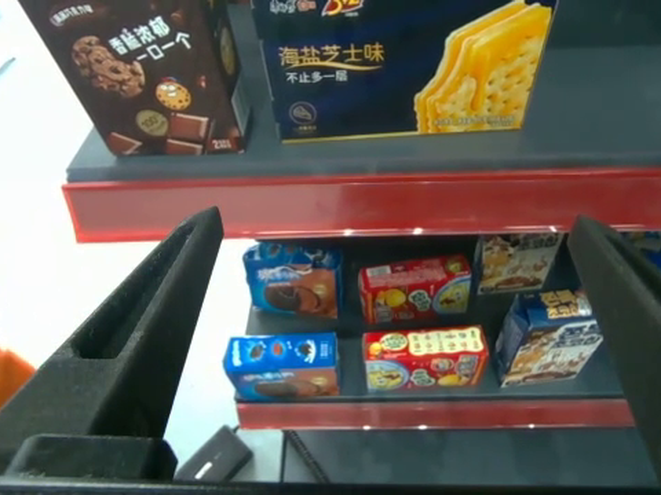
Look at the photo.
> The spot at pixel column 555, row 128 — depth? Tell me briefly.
That's 11.2 in.
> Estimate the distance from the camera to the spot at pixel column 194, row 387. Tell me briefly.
Somewhere near 45.3 in.
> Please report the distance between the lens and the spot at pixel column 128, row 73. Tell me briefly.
It's roughly 9.8 in from the lens.
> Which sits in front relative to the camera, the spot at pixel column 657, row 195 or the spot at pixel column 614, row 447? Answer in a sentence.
The spot at pixel column 657, row 195 is closer to the camera.
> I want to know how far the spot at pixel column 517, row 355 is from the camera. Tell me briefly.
Roughly 20.1 in.
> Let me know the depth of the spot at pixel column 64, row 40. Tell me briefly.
It's about 9.4 in away.
